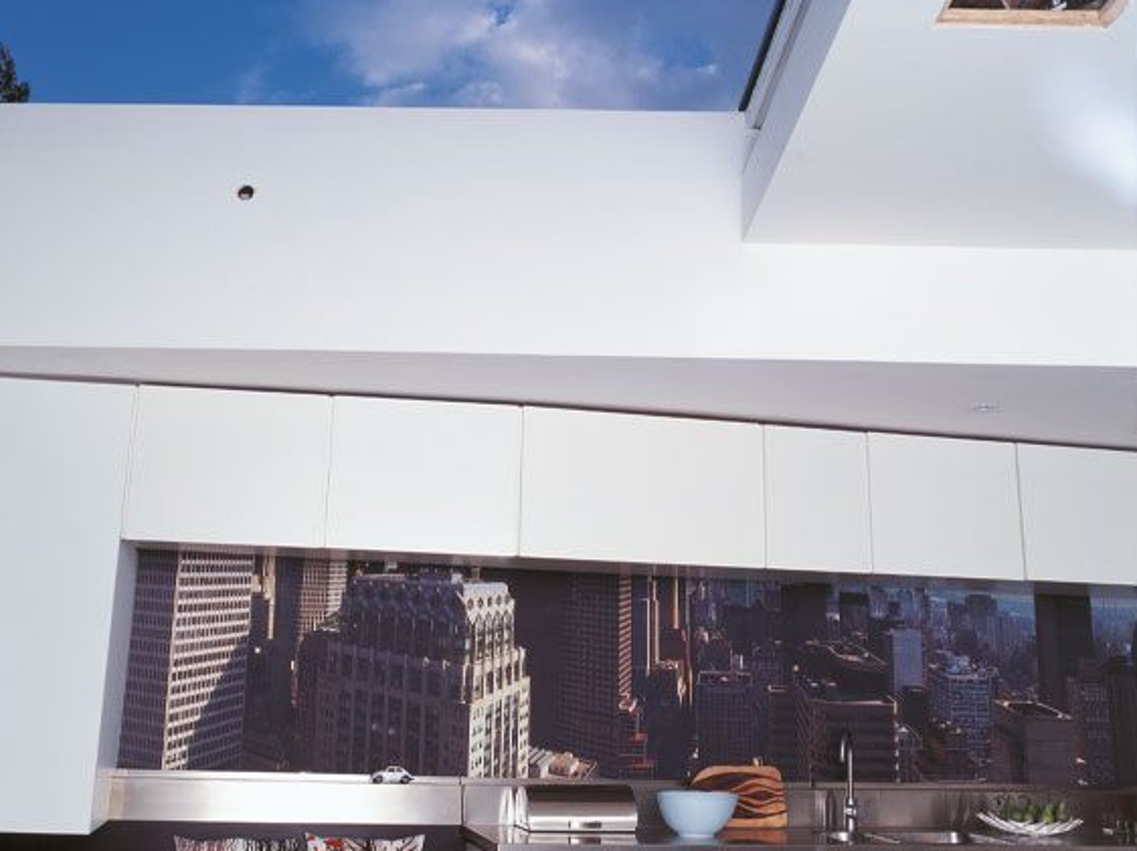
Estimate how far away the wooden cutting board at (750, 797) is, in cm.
406.6
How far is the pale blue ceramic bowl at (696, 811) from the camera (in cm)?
384.2
